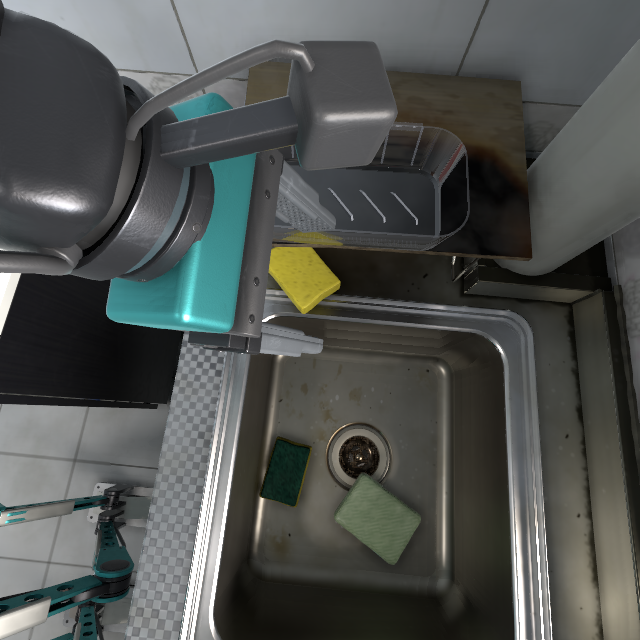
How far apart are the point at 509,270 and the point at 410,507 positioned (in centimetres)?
41.2

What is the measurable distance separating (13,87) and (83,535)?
1439 mm

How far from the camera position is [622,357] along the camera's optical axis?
417mm

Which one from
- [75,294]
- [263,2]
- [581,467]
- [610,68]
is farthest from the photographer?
[75,294]

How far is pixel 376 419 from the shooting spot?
0.63m

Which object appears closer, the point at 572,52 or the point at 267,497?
the point at 572,52

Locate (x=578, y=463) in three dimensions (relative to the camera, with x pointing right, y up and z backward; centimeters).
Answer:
(31.8, -17.7, -43.8)

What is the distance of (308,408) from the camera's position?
63.4 cm

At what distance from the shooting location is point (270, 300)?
19.22 inches

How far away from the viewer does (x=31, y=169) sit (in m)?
0.09

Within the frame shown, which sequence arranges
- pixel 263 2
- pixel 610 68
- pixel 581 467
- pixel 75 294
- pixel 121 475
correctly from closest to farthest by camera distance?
pixel 263 2
pixel 610 68
pixel 581 467
pixel 75 294
pixel 121 475

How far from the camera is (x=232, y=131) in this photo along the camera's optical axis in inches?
4.05

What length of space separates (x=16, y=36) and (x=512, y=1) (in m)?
0.41

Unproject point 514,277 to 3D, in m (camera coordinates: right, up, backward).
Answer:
(0.247, 0.054, -0.451)

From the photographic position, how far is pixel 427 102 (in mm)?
384

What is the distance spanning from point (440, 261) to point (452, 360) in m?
0.20

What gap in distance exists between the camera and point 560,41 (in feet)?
1.16

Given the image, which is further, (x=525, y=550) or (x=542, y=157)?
(x=525, y=550)

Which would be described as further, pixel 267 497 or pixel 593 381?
pixel 267 497

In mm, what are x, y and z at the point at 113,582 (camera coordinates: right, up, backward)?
(-413, -525, -711)

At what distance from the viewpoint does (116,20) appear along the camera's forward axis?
14.68 inches

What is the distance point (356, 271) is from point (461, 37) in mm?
275

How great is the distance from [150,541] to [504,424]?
0.45 metres
